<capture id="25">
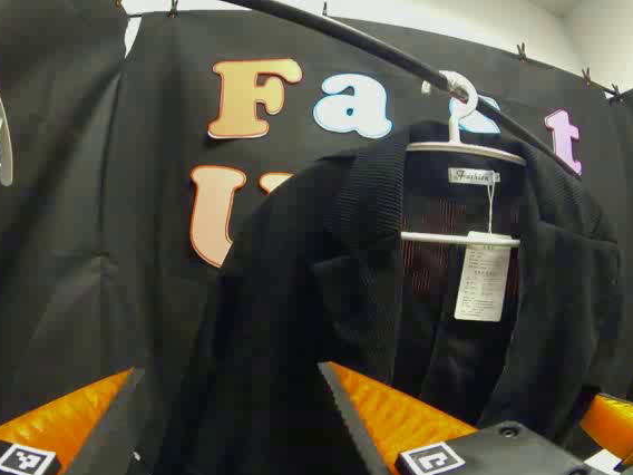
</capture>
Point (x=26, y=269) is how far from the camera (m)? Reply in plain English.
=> That's 0.648 metres.
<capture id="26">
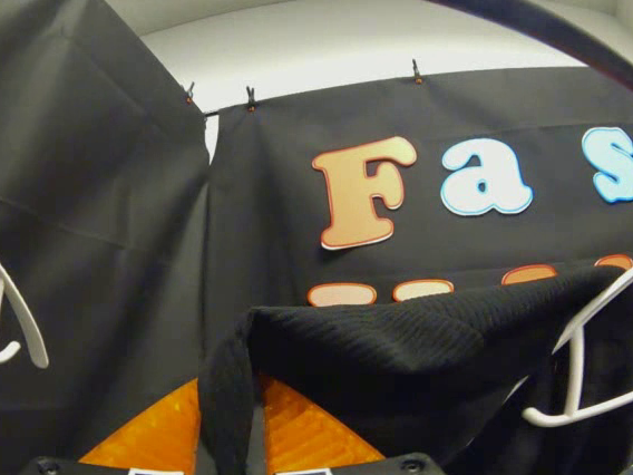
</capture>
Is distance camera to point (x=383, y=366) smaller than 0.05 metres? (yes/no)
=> No.
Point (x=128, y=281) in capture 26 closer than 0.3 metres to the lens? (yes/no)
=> No.
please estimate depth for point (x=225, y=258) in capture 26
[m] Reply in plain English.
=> Point (x=225, y=258) in capture 26 sits about 0.932 metres away.
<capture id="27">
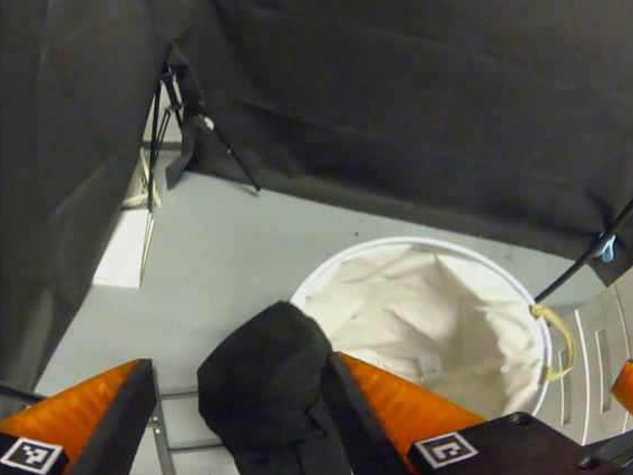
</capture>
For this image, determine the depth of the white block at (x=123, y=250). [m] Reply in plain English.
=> I'd say 0.885 metres.
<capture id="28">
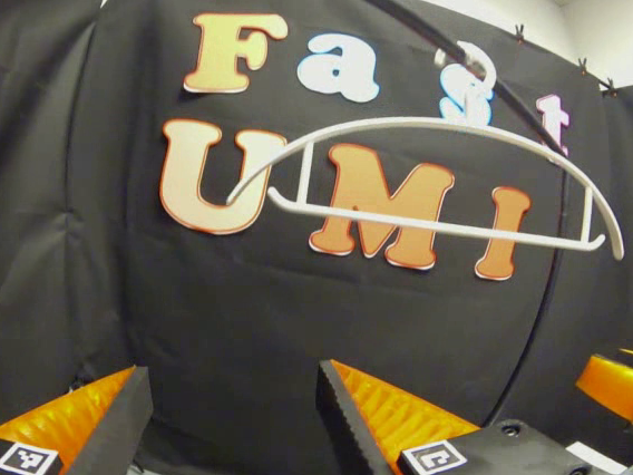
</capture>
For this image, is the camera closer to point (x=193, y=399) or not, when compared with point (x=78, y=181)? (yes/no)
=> No.
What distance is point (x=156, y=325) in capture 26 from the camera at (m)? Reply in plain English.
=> Roughly 0.747 metres.
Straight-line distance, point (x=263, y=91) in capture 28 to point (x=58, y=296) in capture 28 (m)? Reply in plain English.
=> Looks like 0.862 metres.
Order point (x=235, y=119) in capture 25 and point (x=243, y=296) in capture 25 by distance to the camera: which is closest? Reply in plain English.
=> Point (x=243, y=296) in capture 25 is nearer.
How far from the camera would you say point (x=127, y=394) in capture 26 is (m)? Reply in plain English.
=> It's about 0.626 metres away.
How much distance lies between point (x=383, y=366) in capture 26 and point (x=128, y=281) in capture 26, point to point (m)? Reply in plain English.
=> Estimated: 0.707 metres.
